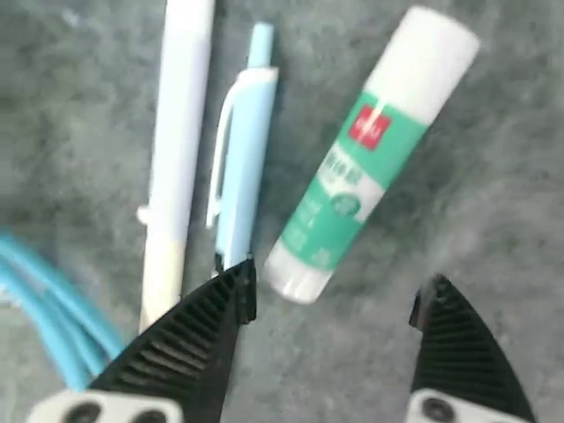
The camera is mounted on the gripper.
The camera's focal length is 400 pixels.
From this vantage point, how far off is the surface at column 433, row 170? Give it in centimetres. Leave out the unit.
12.5
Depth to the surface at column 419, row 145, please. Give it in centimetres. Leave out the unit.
12.3
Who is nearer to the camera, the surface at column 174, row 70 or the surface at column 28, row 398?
surface at column 174, row 70
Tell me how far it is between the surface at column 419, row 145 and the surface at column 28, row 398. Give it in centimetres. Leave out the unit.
18.1
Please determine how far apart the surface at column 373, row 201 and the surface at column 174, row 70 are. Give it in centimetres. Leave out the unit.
6.7
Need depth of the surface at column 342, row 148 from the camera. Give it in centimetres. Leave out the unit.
11.0
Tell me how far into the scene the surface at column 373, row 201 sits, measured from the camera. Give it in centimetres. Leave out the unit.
11.3
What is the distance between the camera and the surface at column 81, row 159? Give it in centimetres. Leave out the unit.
12.8
